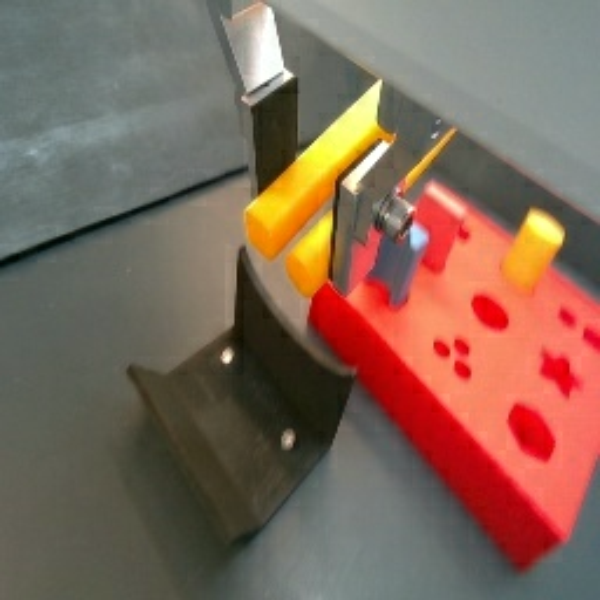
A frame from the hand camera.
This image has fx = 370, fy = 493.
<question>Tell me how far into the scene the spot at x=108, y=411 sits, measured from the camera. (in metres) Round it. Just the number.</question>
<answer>0.28</answer>
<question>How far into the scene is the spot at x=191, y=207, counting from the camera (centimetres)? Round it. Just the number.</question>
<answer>43</answer>
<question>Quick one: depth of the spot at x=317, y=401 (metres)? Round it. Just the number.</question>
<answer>0.28</answer>
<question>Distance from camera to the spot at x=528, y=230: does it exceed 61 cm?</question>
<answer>No.</answer>
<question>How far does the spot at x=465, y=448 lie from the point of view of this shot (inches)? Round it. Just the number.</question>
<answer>11</answer>
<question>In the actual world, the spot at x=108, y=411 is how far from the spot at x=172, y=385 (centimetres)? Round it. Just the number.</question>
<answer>5</answer>
